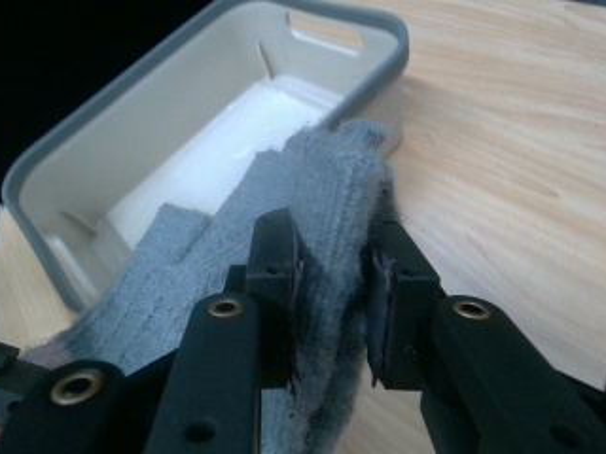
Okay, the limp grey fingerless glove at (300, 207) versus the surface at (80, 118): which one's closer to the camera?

The limp grey fingerless glove at (300, 207) is closer to the camera.

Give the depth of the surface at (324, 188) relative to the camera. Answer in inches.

That's 3.7 inches.

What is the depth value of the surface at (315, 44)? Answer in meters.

Its depth is about 0.342 meters.

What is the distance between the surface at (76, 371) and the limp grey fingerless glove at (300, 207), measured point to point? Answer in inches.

Close to 2.3 inches.

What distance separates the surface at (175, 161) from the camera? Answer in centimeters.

Estimated at 38.3 centimeters.

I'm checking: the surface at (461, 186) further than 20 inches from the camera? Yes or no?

no

